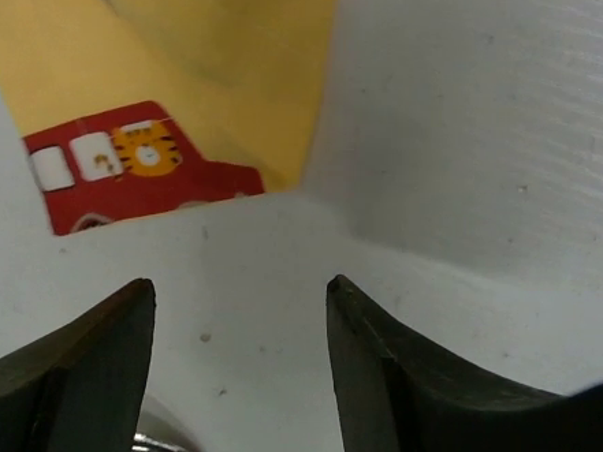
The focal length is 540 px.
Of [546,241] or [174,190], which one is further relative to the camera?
[174,190]

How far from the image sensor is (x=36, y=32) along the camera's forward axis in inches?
6.69

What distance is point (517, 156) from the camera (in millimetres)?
137

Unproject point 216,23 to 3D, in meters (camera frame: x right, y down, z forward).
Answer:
(-0.023, -0.055, 0.146)

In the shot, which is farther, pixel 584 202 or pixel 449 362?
pixel 584 202

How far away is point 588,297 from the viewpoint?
14.6 cm

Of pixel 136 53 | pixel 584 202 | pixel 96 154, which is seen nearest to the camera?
pixel 584 202

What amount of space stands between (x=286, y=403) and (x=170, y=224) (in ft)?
0.27

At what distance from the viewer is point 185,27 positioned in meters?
0.15

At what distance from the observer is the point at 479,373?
0.276ft

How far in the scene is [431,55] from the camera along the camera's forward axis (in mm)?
133

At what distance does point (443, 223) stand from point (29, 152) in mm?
151

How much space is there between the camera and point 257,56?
0.482 feet

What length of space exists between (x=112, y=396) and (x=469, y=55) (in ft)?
0.36

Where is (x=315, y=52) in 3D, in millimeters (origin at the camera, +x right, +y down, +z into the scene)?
(3, -46, 142)

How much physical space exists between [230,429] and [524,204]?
0.498 ft

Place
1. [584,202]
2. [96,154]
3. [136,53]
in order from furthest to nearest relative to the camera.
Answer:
[96,154] > [136,53] > [584,202]

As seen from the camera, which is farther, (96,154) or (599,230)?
(96,154)

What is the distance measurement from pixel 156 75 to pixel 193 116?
0.055ft

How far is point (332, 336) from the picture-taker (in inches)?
5.44

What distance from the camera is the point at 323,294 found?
17.7 centimetres

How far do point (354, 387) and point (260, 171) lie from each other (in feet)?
0.26

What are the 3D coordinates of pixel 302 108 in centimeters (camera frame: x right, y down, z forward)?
(0.0, -3.3, 15.0)
